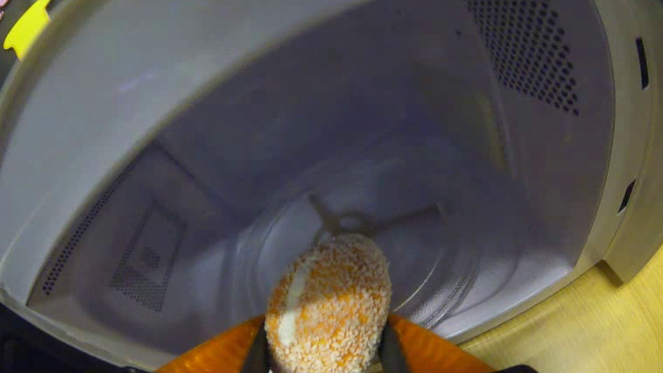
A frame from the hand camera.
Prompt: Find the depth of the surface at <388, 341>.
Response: about 0.105 metres

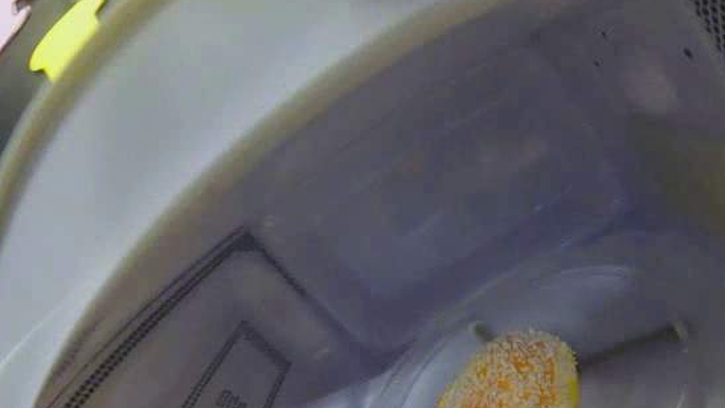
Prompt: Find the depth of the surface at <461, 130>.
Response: about 0.288 metres

